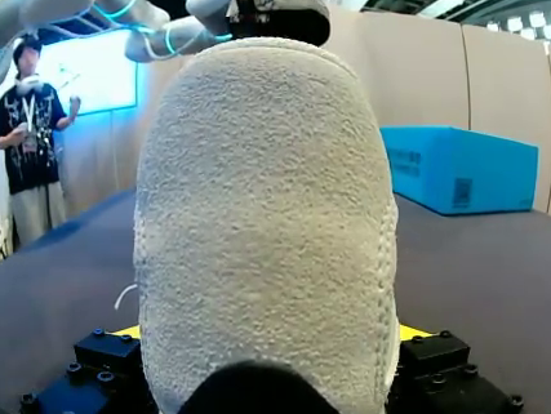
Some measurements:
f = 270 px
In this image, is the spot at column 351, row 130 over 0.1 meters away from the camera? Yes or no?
No
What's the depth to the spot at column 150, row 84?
I'd estimate 1.70 meters.
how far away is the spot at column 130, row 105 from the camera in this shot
It's roughly 1.68 meters from the lens.
